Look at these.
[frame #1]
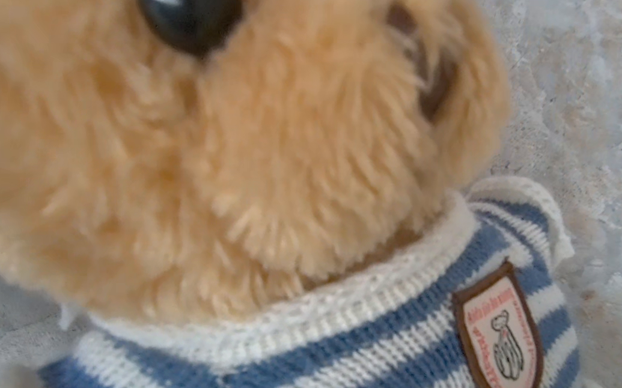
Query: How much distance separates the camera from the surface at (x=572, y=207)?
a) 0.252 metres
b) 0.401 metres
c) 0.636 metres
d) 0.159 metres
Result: d
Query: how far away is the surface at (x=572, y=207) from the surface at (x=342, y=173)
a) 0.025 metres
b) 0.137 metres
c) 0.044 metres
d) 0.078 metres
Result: b
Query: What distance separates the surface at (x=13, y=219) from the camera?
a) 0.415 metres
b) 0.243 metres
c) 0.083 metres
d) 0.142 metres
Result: c
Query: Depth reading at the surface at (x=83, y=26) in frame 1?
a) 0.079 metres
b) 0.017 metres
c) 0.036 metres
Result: a
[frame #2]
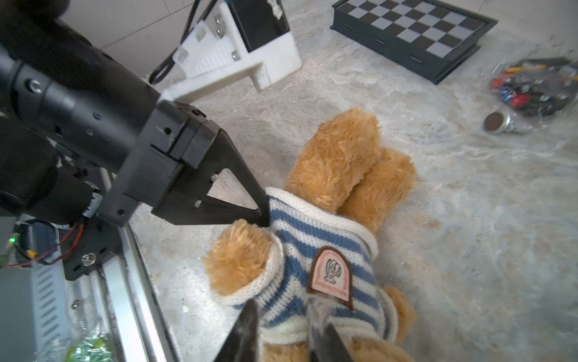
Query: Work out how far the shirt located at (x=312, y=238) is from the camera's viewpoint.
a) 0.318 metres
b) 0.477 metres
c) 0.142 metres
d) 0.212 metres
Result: c
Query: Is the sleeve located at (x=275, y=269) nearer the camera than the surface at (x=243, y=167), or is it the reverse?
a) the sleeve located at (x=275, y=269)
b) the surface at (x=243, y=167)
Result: a
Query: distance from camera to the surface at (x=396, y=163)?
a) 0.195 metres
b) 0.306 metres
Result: a
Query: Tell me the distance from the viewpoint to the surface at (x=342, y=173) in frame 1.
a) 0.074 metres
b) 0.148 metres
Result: a
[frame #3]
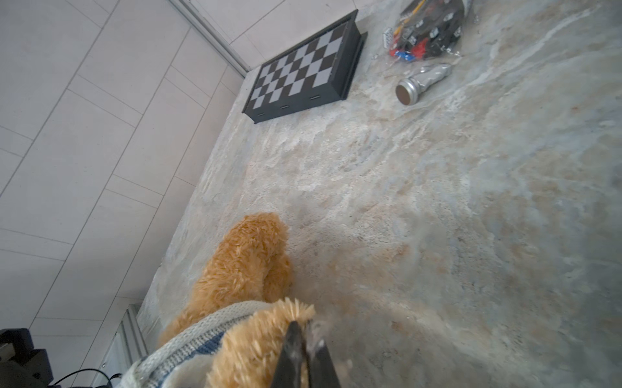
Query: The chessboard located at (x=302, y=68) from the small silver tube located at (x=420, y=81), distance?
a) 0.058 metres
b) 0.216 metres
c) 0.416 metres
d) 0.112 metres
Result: b
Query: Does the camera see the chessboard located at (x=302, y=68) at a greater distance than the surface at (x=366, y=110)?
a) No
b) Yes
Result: b
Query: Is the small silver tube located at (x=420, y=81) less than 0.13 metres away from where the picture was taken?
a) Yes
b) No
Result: b
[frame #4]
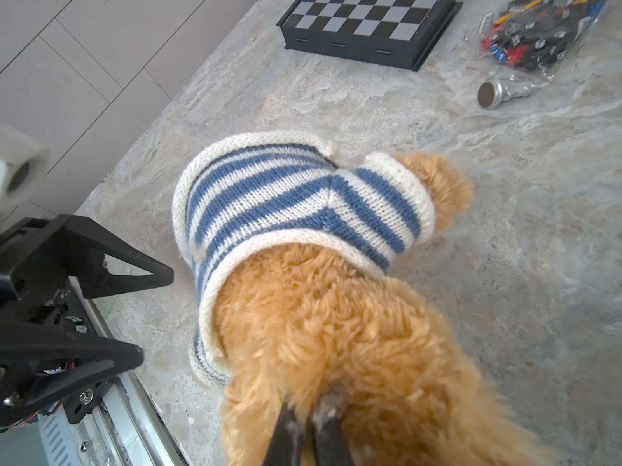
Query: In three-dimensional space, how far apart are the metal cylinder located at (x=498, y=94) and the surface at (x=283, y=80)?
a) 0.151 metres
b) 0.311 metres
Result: b
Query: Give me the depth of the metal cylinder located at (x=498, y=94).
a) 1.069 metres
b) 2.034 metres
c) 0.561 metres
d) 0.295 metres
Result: d
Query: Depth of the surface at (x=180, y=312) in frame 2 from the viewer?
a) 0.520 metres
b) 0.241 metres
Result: b
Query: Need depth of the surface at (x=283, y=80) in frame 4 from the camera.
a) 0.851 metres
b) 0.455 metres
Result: b
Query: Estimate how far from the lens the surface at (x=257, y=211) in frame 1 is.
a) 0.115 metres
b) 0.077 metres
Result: b
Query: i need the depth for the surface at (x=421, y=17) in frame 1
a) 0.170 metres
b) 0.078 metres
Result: b
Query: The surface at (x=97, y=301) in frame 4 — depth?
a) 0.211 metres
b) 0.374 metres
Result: b
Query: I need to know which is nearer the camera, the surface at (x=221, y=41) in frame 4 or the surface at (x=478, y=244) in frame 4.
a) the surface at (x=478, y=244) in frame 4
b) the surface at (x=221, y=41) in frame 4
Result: a
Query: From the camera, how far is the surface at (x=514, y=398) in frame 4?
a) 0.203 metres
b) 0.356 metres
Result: a
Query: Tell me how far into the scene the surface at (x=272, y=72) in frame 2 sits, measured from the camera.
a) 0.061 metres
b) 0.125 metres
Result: b
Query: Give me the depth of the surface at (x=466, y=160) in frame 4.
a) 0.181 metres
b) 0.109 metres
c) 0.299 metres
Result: c
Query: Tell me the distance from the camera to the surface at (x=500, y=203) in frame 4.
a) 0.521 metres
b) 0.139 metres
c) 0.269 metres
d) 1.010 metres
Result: c
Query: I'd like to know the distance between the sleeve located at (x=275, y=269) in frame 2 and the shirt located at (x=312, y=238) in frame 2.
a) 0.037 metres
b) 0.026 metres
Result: a
